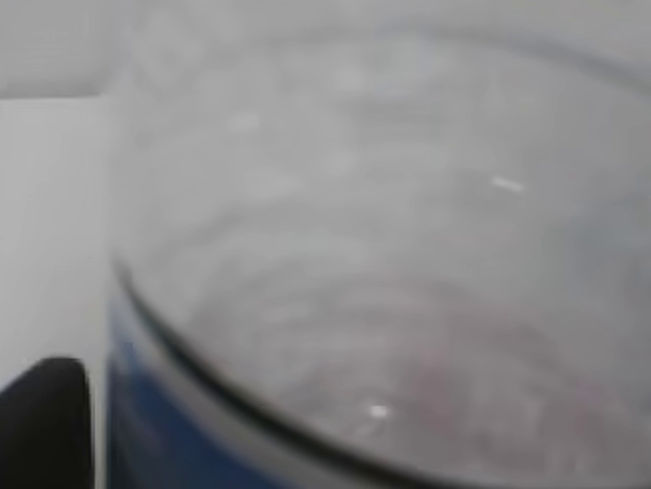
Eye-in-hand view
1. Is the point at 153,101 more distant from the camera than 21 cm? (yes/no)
Yes
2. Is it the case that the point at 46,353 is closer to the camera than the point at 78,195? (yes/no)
Yes
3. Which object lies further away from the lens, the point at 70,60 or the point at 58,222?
The point at 70,60
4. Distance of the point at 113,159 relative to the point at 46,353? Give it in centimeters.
Approximately 9.2 cm
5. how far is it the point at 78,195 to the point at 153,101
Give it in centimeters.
Approximately 5.3 cm
